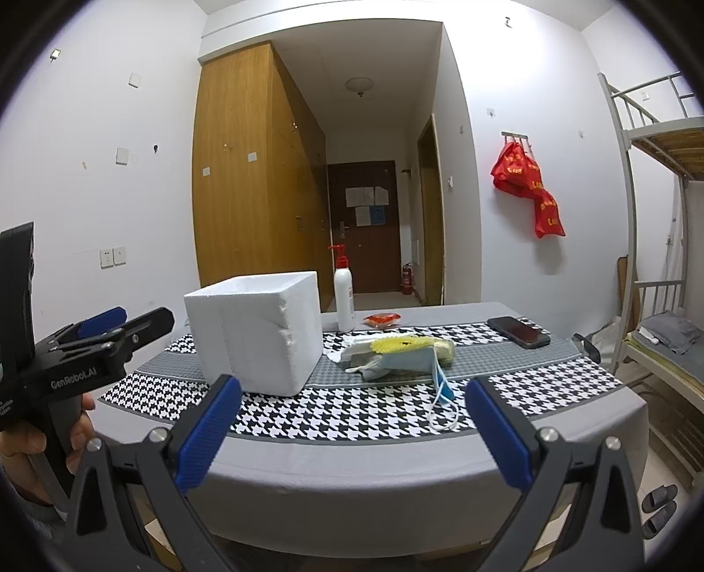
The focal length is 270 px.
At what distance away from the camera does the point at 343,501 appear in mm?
214

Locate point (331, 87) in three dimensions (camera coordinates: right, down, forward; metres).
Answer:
(-0.226, -2.237, 2.197)

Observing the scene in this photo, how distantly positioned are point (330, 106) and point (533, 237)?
9.074 ft

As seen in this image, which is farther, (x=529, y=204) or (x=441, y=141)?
(x=441, y=141)

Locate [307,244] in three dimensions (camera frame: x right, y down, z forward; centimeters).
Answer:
(-44.1, -53.8, 257.5)

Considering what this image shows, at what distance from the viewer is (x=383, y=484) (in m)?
0.217

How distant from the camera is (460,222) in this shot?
1.754 meters

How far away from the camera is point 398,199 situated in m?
3.874

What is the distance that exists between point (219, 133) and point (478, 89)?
68.34 inches

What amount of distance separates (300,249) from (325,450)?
2185 millimetres

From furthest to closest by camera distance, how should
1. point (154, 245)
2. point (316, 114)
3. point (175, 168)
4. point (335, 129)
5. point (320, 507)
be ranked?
point (335, 129), point (316, 114), point (175, 168), point (154, 245), point (320, 507)

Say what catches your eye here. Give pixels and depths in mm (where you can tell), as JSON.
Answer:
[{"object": "red packet", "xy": [382, 319], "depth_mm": 636}, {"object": "blue face mask", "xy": [442, 381], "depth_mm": 335}, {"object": "yellow cloth", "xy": [396, 343], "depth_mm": 378}, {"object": "black phone", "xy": [519, 331], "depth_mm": 502}, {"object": "bunk bed", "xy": [666, 370]}]

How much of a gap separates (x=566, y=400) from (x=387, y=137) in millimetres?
4279

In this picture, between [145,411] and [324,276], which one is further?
[324,276]

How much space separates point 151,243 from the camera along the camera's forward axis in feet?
3.901

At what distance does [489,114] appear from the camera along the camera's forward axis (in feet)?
3.966

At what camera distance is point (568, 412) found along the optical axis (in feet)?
0.819

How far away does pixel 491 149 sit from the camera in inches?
50.01
